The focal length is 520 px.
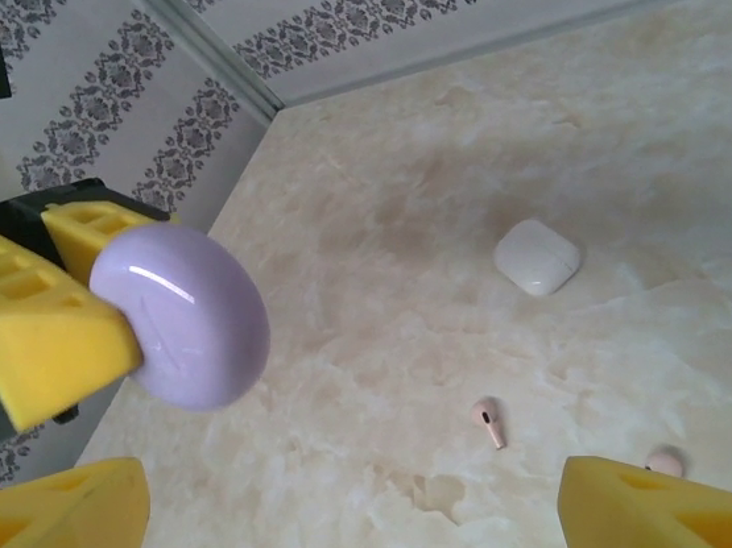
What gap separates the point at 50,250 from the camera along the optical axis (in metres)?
0.162

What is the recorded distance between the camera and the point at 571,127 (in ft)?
1.406

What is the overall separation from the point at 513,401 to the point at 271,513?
0.217 meters

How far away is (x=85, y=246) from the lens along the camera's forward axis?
0.148m

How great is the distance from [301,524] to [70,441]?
495 mm

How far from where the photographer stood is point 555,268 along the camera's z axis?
1.142 feet

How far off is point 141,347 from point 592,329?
28.5 cm

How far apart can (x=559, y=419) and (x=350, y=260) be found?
264 millimetres

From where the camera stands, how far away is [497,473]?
0.316m

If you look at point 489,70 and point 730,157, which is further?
point 489,70

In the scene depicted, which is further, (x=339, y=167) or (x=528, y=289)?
(x=339, y=167)

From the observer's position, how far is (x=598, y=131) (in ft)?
1.340

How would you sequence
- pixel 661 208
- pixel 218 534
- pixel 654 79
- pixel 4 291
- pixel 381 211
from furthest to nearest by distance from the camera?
pixel 381 211, pixel 218 534, pixel 654 79, pixel 661 208, pixel 4 291

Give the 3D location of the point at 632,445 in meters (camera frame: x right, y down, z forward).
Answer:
(0.144, 0.093, 0.280)

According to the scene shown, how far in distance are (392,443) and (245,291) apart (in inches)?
11.14

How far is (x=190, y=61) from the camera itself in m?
0.796

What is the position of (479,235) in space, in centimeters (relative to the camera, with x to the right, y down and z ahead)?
(9.2, -3.2, 42.8)

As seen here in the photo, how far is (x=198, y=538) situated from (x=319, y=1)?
2.005ft

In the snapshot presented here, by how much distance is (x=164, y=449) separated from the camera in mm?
546

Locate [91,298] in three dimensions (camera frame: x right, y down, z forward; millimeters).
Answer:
(-65, 6, 120)

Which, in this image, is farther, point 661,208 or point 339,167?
point 339,167

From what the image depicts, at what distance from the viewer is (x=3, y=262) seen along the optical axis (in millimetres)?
131

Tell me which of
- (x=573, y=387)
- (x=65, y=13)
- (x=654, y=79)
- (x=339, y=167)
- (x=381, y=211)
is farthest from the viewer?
(x=65, y=13)
